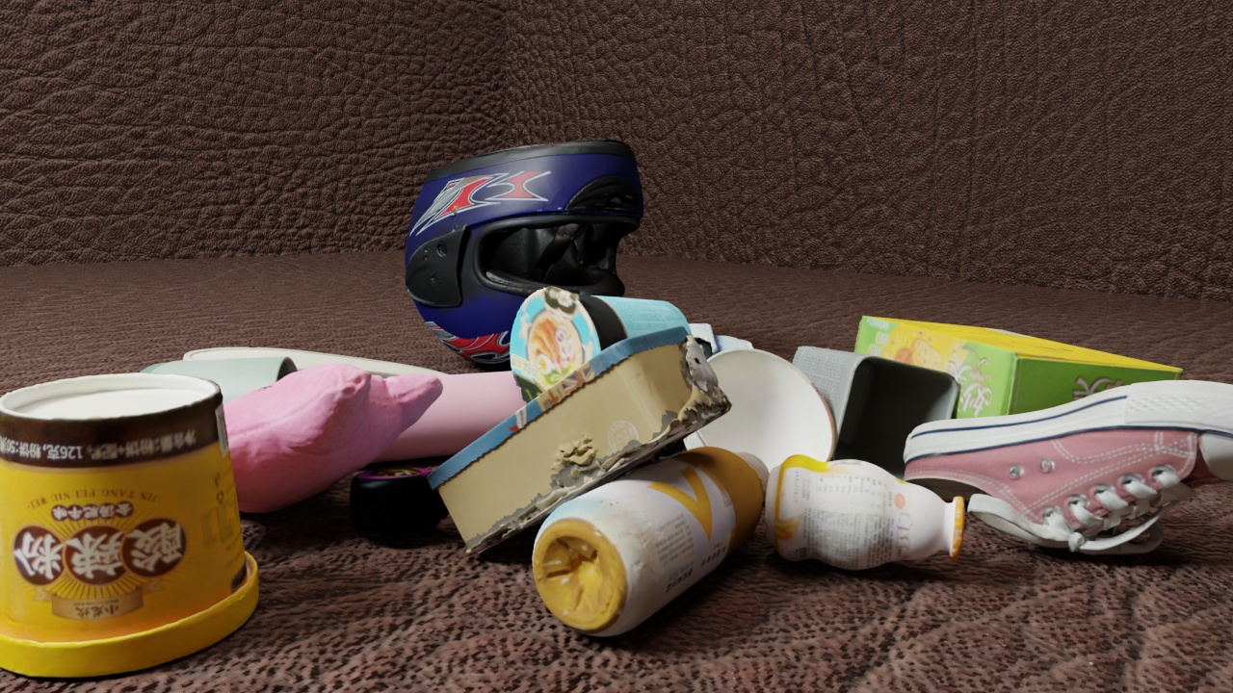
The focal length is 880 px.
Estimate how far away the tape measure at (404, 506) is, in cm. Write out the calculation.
Edges: (349, 505), (445, 505)
True span ≈ 5.9 cm
Span in the image = 445 − 349 = 96 px
Depth = focal length × true span / span in the image = 880 × 5.9 / 96 = 54.1 cm
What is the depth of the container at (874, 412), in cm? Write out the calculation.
Edges: (792, 360), (957, 399)
True span ≈ 13.5 cm
Span in the image = √((957 − 792)² + (399 − 360)²) = 170 px
Depth = focal length × true span / span in the image = 880 × 13.5 / 170 = 69.9 cm
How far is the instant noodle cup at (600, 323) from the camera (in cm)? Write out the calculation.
Edges: (514, 376), (677, 307)
True span ≈ 14.0 cm
Span in the image = √((677 − 514)² + (376 − 307)²) = 177 px
Depth = focal length × true span / span in the image = 880 × 14.0 / 177 = 69.6 cm
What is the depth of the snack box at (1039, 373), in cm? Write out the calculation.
Edges: (855, 347), (1180, 378)
True span ≈ 27.2 cm
Span in the image = √((1180 − 855)² + (378 − 347)²) = 326 px
Depth = focal length × true span / span in the image = 880 × 27.2 / 326 = 73.4 cm
